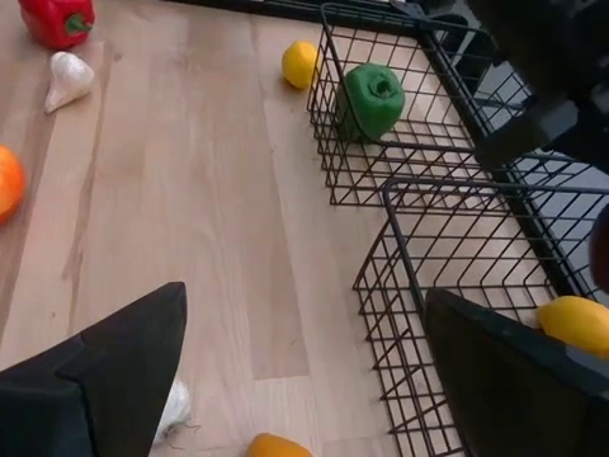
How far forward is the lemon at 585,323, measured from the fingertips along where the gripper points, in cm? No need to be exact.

22 centimeters ahead.

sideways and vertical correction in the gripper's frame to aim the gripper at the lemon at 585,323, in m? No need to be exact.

Shift 0.28 meters right and 0.15 meters down.

